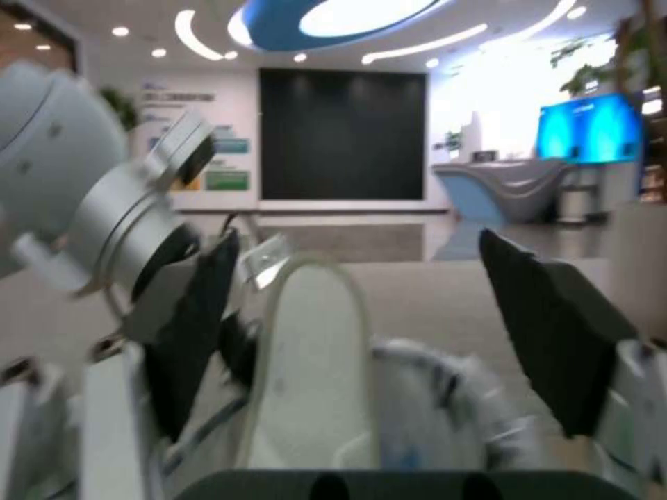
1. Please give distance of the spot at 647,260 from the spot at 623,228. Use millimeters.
approx. 139 millimeters
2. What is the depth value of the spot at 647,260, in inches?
approx. 57.2 inches
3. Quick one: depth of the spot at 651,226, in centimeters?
approx. 142.6 centimeters
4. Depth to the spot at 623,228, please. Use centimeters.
approx. 152.9 centimeters
